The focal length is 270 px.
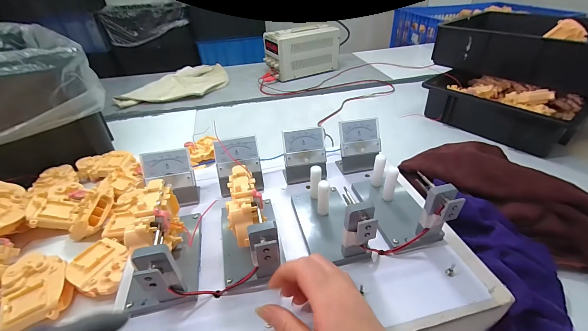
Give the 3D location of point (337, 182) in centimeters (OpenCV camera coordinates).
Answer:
(6.8, 2.7, 42.6)

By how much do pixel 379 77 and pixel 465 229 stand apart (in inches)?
28.67

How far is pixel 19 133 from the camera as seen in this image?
0.452 m

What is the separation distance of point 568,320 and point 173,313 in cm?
44.4

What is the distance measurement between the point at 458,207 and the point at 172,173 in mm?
356

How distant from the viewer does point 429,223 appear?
1.012 ft

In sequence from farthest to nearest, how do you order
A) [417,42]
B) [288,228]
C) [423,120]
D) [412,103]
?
[417,42], [412,103], [423,120], [288,228]

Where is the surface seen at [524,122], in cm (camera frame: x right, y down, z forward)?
(47.1, -8.9, 55.5)

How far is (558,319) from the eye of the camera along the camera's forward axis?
31.1cm

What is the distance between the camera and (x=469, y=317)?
27.3 cm

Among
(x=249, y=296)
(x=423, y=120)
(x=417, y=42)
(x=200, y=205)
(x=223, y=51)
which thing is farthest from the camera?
(x=223, y=51)

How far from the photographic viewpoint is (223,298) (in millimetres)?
283

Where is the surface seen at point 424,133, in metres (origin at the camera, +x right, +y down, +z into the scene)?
(0.325, -0.081, 0.677)

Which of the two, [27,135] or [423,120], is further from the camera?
[423,120]

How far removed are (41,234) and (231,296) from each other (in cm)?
48.1

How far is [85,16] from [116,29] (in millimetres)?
161

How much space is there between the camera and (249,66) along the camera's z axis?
111.5cm

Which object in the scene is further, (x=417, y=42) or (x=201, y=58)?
(x=201, y=58)

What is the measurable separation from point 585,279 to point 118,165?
2.530 ft

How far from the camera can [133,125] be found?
729 mm

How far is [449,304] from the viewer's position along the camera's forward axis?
271 mm

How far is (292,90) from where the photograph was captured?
92.2 centimetres
